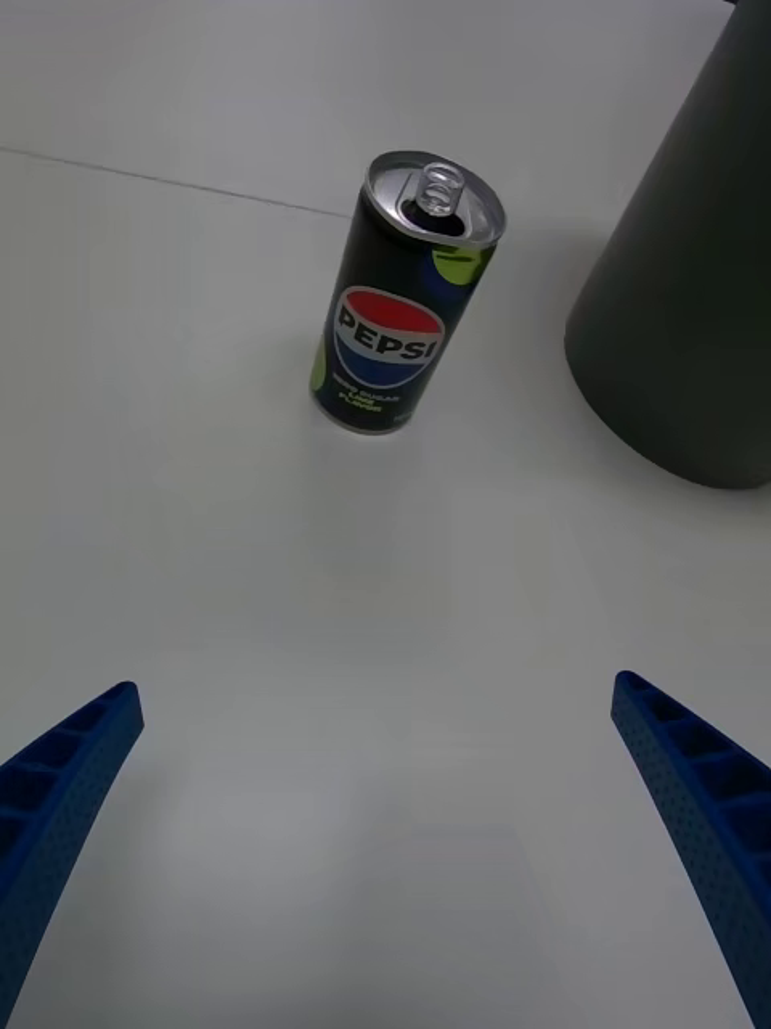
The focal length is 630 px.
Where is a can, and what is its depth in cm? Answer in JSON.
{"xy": [402, 295], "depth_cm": 22.7}
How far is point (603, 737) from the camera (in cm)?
25.2
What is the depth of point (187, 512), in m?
0.251
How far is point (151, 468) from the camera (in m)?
0.257
